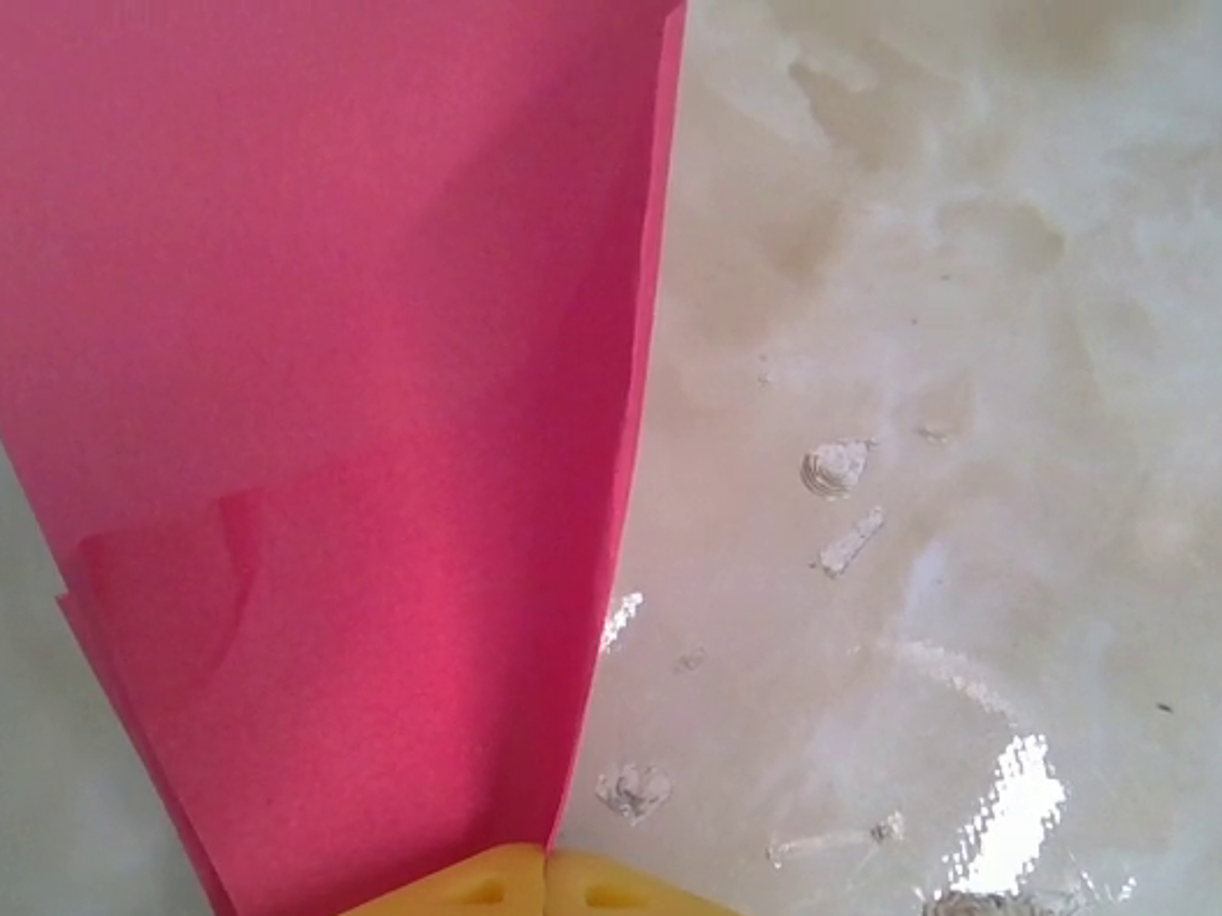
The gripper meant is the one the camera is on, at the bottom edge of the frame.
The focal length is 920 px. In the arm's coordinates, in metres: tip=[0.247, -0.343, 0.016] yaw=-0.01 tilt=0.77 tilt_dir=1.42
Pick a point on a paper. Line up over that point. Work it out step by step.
Paper: pixel (293, 277)
Where the gripper would land: (542, 895)
Offset right in the image ≈ -0.032 m
Offset up in the image ≈ 0.071 m
Image right, in the arm's axes = (cos(yaw), sin(yaw)) = (cos(-0.01), sin(-0.01)) = (1.000, -0.010)
Image up, in the arm's axes = (-sin(yaw), cos(yaw)) = (0.010, 1.000)
Move = offset right * image right + offset up * image up = -0.032 * (1.000, -0.010) + 0.071 * (0.010, 1.000) = (-0.031, 0.071) m
Target = tip + move = (0.247, -0.343) + (-0.031, 0.071) = (0.216, -0.272) m
Length of the move = sqrt((-0.031)^2 + 0.071^2) = 0.077 m
Lined up to begin with (within 0.02 m)? 0.077 >= 0.02, so no
